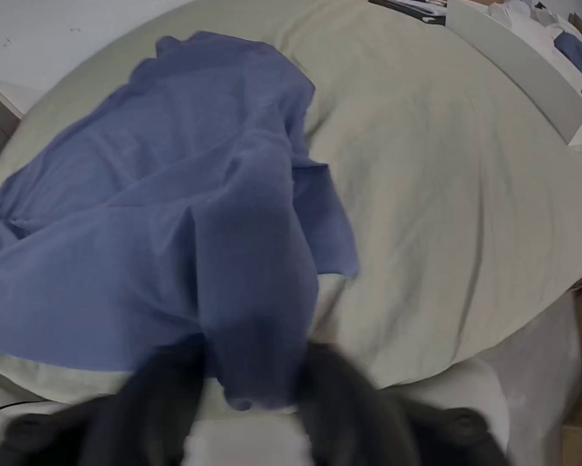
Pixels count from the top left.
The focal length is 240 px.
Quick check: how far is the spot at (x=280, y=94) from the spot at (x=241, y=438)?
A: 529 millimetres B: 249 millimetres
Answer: B
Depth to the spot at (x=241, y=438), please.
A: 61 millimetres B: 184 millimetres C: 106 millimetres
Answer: C
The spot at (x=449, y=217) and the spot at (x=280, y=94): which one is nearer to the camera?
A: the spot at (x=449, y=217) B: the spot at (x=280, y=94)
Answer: A
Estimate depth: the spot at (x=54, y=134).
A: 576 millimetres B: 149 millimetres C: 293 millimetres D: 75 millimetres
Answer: C
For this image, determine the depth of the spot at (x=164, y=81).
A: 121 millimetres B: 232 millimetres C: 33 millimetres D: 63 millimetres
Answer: B
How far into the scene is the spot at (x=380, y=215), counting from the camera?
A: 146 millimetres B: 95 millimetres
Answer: A
